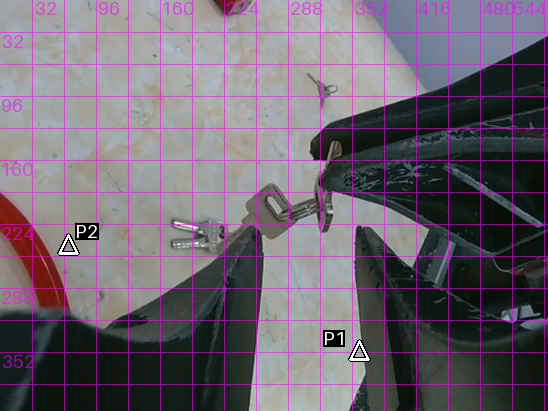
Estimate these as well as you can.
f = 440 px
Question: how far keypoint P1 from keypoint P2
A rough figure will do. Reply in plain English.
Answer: A straight line from keypoint P1 to keypoint P2 would be 9 in long.

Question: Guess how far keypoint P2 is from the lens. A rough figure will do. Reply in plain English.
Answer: The distance between the lens and keypoint P2 is 10 in.

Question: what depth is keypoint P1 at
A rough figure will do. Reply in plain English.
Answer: Along the camera's viewing axis, keypoint P1 is 14 in out.

